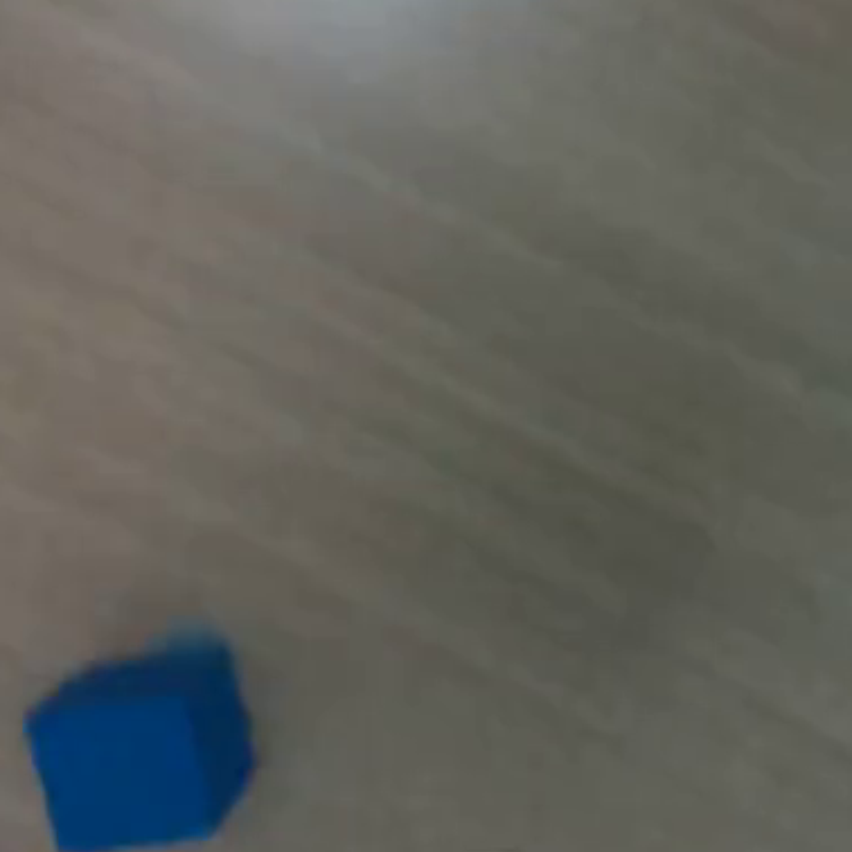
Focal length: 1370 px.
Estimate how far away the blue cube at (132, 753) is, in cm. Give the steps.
Physical size ≈ 3.4 cm
Opposite edges: (40, 777), (248, 725)
Size in the image = √((248 − 40)² + (777 − 725)²) = 214 px
Depth = focal length × physical size / size in the image = 1370 × 3.4 / 214 = 21.8 cm
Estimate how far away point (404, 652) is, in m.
0.243
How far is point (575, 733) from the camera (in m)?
0.246
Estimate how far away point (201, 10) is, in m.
0.227
